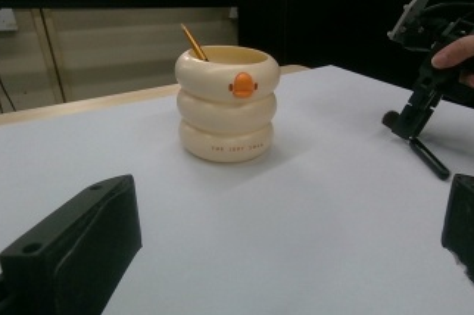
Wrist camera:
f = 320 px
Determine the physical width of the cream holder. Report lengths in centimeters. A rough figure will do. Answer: roughly 10 cm
